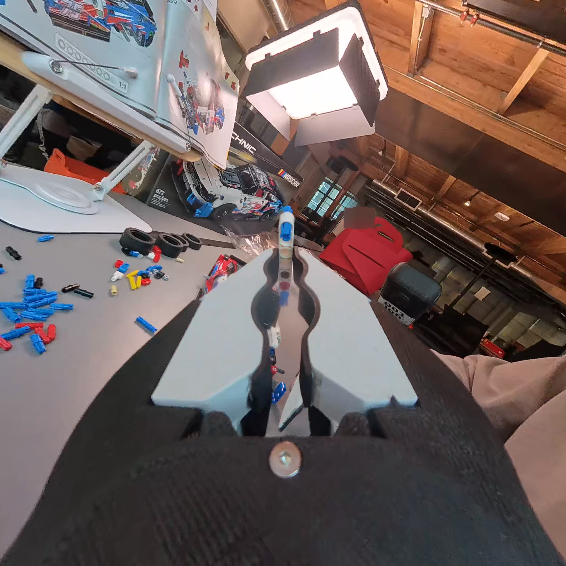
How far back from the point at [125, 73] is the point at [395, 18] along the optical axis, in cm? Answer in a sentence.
From the camera, the point at [395, 18] is more distant than the point at [125, 73] by 300.4 cm.

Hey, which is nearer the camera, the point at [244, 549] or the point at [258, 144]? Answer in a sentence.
Between the point at [244, 549] and the point at [258, 144], the one that comes first in depth is the point at [244, 549].

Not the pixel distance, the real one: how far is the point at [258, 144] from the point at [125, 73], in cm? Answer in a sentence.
A straight line from the point at [258, 144] to the point at [125, 73] would be 38.6 cm long.

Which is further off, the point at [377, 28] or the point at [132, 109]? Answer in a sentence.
Out of the point at [377, 28] and the point at [132, 109], the one further from the camera is the point at [377, 28].

